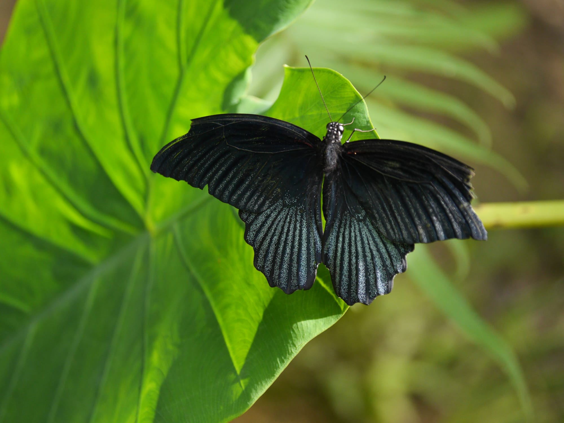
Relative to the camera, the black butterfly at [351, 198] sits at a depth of 0.229 m.
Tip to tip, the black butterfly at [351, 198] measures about 0.118 m.
